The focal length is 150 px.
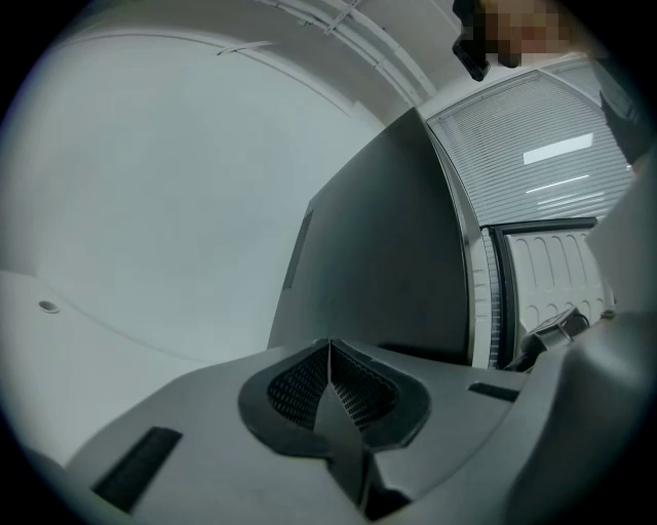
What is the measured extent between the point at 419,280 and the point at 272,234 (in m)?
0.381

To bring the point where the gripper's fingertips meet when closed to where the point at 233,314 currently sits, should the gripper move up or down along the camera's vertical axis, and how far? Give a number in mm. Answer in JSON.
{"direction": "down", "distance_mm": 64}

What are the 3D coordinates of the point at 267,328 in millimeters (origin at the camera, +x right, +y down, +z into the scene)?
(-147, 160, 347)

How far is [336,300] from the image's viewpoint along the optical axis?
0.533 feet

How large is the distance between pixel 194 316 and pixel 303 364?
0.344 metres

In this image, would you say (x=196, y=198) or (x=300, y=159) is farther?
(x=300, y=159)

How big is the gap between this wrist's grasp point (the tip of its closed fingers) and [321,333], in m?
0.063

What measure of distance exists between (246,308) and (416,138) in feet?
1.424

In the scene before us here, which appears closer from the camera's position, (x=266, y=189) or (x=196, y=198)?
(x=196, y=198)

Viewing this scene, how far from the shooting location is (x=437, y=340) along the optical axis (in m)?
0.076

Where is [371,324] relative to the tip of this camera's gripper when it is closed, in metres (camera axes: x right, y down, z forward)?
(0.027, -0.004, 0.008)

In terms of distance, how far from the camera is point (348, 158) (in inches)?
26.31

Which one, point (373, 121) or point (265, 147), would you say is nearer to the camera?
point (265, 147)

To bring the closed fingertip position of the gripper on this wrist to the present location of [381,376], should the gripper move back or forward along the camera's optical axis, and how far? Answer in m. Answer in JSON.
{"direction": "back", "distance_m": 0.052}

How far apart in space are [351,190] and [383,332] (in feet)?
0.673

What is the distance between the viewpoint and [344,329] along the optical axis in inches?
5.55

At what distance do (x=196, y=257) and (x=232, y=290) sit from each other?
113mm

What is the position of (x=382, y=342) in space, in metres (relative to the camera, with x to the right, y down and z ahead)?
(0.044, 0.066, 0.115)

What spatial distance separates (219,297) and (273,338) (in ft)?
0.510

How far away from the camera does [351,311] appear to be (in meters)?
0.138

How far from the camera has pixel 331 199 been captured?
29.1 cm

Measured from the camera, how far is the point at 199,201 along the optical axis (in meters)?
0.306

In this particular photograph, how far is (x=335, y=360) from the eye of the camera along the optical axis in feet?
0.315

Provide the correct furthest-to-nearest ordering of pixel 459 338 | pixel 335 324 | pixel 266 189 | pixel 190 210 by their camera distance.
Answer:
pixel 266 189
pixel 190 210
pixel 335 324
pixel 459 338

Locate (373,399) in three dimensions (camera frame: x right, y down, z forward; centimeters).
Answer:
(2.2, 6.8, 6.1)

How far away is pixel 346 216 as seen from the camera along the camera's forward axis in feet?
0.692

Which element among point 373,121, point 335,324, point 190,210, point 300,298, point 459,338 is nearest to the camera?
point 459,338
